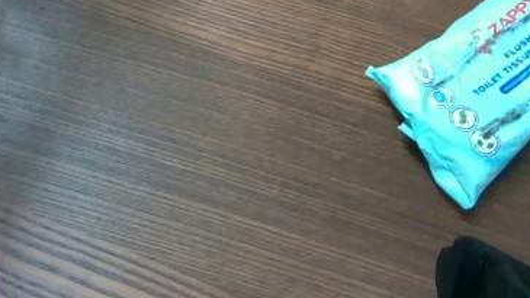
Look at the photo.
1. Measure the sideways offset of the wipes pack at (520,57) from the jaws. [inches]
Something like 6.1 inches right.
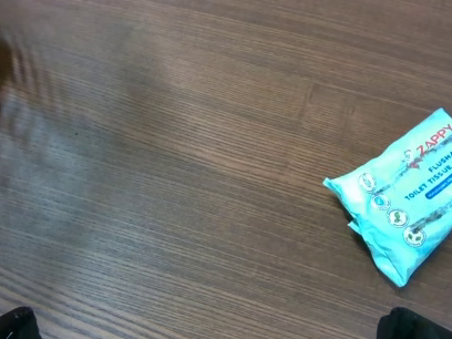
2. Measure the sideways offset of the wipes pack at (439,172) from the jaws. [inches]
Something like 6.0 inches right.
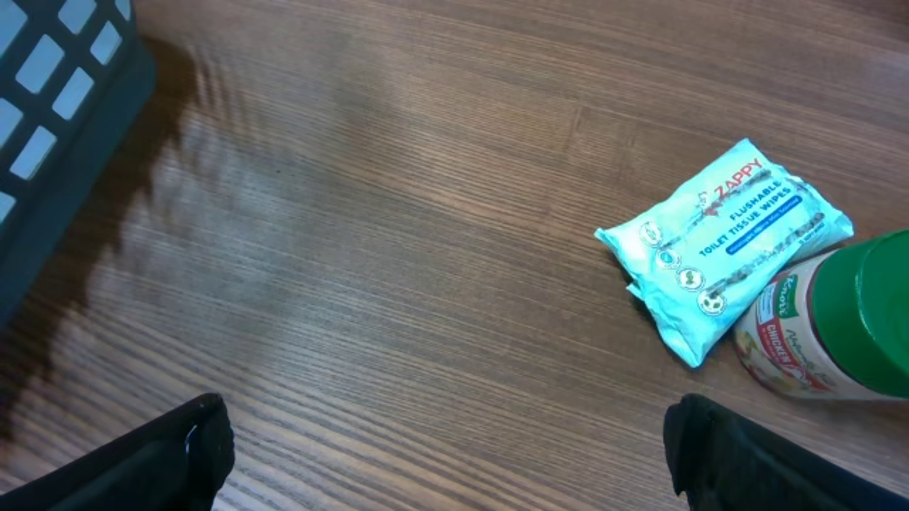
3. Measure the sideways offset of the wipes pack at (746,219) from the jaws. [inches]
Something like 6.1 inches right.
